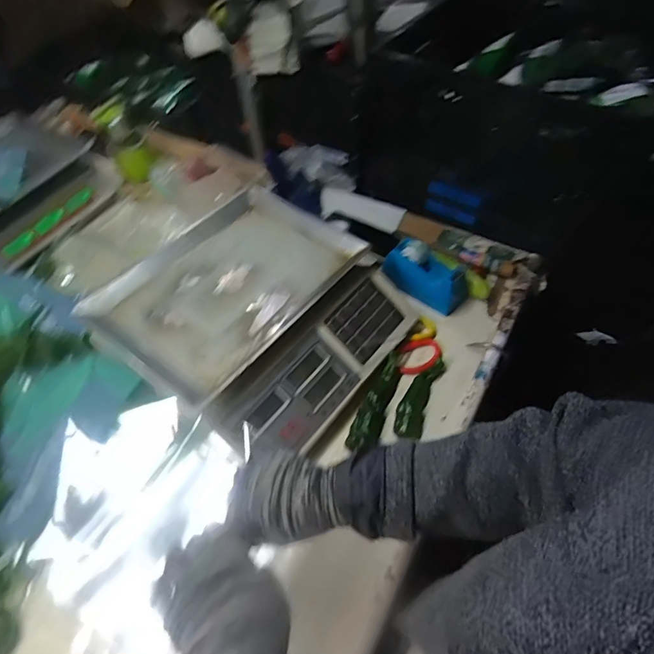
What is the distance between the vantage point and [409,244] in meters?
0.750

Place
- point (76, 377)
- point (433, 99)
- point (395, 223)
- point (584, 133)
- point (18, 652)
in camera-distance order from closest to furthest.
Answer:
point (18, 652) → point (76, 377) → point (584, 133) → point (433, 99) → point (395, 223)

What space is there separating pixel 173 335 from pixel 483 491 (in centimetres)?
43.3

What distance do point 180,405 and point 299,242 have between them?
1.011ft

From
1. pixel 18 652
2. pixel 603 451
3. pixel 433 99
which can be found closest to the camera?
pixel 603 451

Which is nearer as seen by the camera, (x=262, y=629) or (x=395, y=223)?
(x=262, y=629)

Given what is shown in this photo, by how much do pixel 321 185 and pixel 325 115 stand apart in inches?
4.87

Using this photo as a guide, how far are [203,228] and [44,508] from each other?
1.415 feet

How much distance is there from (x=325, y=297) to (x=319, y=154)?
0.405 meters

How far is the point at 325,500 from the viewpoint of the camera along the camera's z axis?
1.313ft

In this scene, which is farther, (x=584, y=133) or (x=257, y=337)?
(x=584, y=133)

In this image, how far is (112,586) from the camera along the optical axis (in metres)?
0.538

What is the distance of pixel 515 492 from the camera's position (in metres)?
0.372

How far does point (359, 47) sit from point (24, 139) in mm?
644

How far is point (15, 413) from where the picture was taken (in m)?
0.617

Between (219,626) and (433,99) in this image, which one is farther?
(433,99)

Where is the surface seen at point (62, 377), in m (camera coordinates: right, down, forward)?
(-0.347, 0.066, 0.627)

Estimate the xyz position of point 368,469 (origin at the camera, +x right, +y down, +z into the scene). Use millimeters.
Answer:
(37, 127, 404)

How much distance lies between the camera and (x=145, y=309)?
0.658 metres

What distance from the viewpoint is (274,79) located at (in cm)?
83.3

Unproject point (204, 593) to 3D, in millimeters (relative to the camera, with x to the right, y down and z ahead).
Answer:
(-88, 194, 337)

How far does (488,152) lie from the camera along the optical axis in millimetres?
804

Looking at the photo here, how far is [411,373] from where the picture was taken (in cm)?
68.9
